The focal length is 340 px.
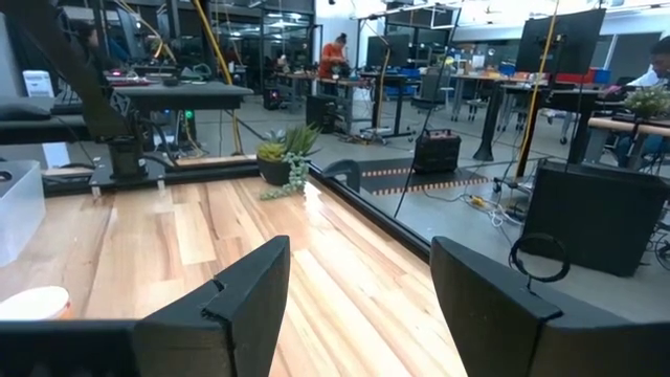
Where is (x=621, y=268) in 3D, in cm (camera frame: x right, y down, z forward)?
(157.5, 42.8, 182.1)

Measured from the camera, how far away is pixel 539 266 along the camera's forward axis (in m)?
1.88

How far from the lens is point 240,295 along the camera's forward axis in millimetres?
66

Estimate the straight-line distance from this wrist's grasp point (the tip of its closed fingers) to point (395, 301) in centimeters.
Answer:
30.3

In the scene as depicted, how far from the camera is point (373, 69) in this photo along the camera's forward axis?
450.6 cm

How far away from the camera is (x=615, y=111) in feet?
6.81

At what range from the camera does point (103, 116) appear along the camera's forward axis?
564 millimetres

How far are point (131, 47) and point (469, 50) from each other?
3937mm

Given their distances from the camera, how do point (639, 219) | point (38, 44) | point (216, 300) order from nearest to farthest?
point (216, 300)
point (38, 44)
point (639, 219)

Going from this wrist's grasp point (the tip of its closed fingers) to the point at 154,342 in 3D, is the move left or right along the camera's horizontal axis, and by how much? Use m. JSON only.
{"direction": "left", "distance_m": 0.031}

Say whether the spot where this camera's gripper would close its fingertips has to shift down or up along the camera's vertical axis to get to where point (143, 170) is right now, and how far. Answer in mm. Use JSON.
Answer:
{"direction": "up", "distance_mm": 58}

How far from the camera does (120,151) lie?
0.63 metres

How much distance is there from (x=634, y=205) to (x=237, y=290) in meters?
2.28

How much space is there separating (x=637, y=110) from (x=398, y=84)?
2909 mm

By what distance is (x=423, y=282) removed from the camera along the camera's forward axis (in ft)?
1.39

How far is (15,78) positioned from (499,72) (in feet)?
16.89

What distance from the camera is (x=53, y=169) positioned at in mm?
673

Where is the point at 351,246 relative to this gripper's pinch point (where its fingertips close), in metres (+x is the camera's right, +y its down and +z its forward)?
(0.015, 0.064, 0.386)

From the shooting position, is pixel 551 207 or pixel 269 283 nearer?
pixel 269 283

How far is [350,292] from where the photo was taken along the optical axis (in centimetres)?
39.5

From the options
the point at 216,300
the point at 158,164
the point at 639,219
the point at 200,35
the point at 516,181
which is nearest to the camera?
the point at 216,300

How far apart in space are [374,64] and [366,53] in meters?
0.26

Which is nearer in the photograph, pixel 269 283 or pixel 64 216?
pixel 269 283

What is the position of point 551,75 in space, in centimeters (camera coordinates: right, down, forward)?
(149.5, -78.5, 228.8)

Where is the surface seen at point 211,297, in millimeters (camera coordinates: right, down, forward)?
(-23, 21, 64)

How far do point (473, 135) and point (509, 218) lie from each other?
90.99 inches

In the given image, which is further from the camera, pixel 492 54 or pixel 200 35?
pixel 492 54
